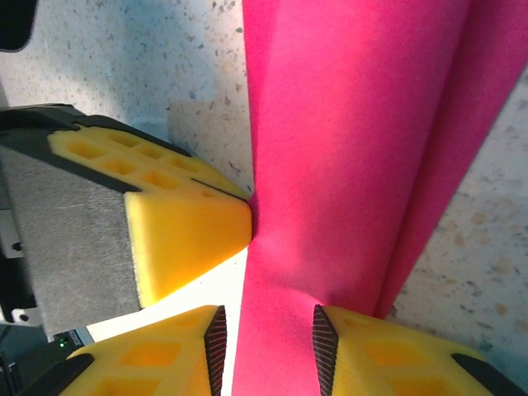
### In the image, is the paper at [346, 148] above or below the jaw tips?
Above.

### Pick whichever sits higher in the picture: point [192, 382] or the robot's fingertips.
The robot's fingertips.

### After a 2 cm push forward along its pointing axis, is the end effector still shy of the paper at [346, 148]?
No.

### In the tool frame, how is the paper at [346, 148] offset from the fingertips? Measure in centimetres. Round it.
Right by 2 cm, then up by 5 cm, then forward by 1 cm.

